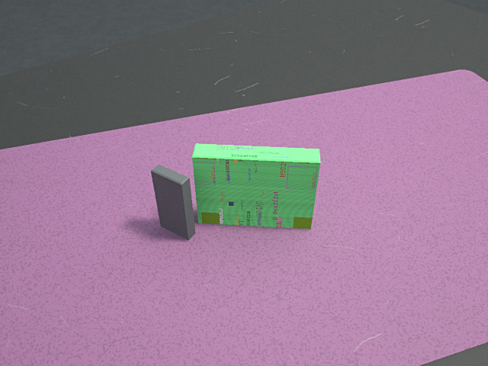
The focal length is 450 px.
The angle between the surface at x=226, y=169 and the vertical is 0°.
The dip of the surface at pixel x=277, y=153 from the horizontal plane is 0°.
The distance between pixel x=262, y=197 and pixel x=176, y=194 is 56 mm.
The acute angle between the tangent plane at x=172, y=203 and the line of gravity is 0°.
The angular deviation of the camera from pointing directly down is 48°.
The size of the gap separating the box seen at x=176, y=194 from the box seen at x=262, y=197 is 9 mm.
